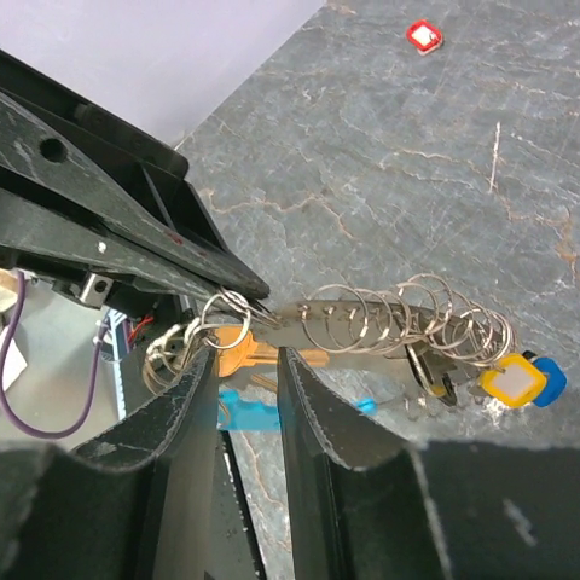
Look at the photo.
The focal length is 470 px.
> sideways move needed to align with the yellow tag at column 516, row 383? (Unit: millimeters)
Right: 125 mm
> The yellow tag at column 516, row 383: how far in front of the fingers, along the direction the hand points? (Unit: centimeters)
2.8 cm
